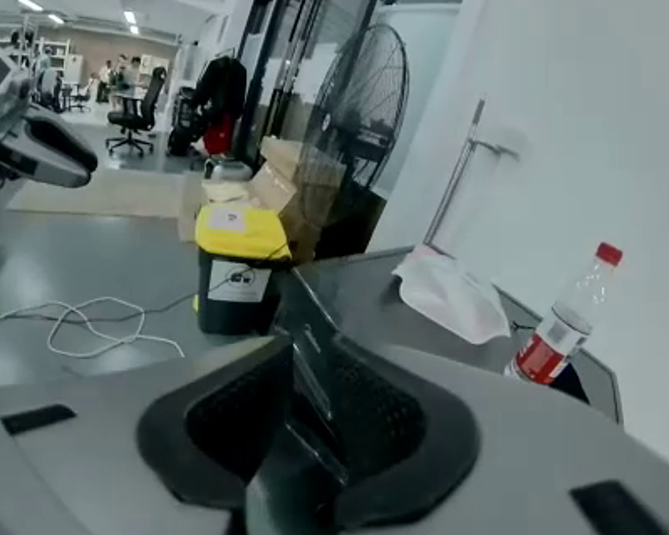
Checking: how far is the point at column 254, row 156 from my camera right now? Answer: The camera is separated from the point at column 254, row 156 by 275.4 cm.
From where this photo was taken, how far away is the point at column 111, row 311? Answer: The estimated depth of the point at column 111, row 311 from the camera is 101.8 cm.
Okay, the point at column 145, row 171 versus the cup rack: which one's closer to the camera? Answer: I don't see the cup rack anywhere in the frame.
